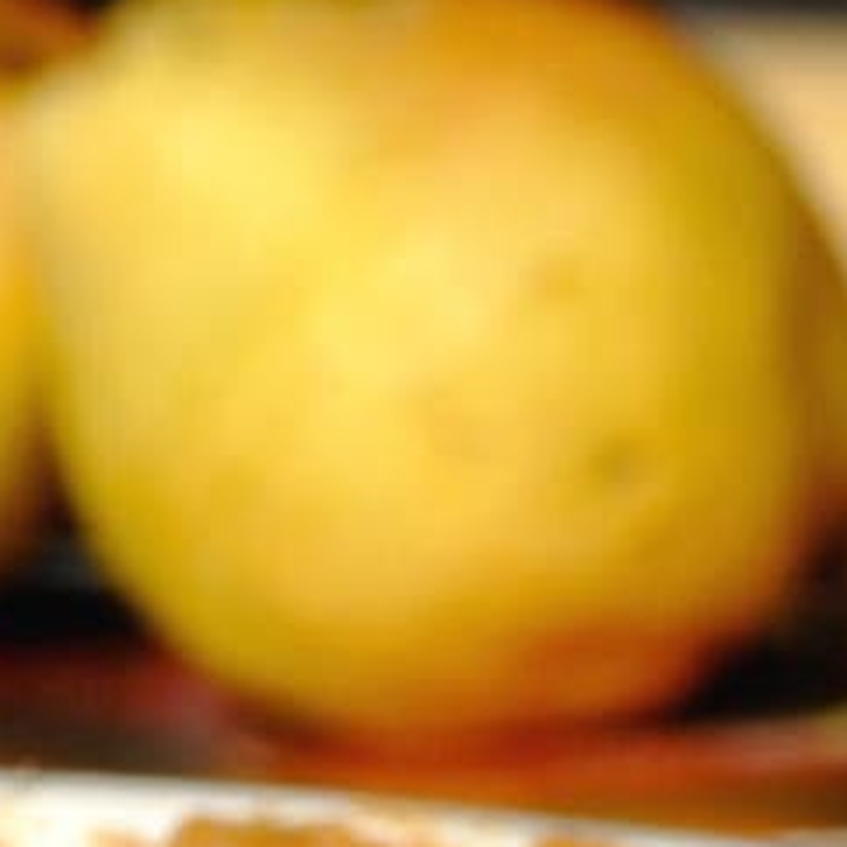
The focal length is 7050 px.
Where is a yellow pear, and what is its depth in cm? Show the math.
Location: (435, 341)
Endpoints: (36, 103), (806, 558)
Size in the image = √((806 − 36)² + (558 − 103)²) = 894 px
Real size ≈ 7.7 cm
Distance from the camera = focal length × real size / size in the image = 7050 × 7.7 / 894 = 60.7 cm
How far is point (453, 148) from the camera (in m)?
0.604
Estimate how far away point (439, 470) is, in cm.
59.7
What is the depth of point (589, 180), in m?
0.603
